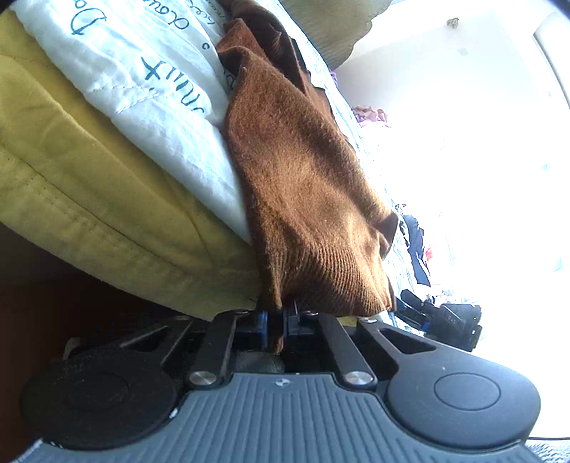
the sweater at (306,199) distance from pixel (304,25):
70.3 inches
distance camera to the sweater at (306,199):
6.6 inches
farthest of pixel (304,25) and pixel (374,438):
pixel (304,25)
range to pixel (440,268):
93.7 inches
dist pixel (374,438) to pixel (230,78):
7.1 inches
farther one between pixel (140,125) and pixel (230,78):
pixel (230,78)
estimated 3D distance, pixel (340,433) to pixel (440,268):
112.7 inches
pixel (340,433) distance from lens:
1.7 inches
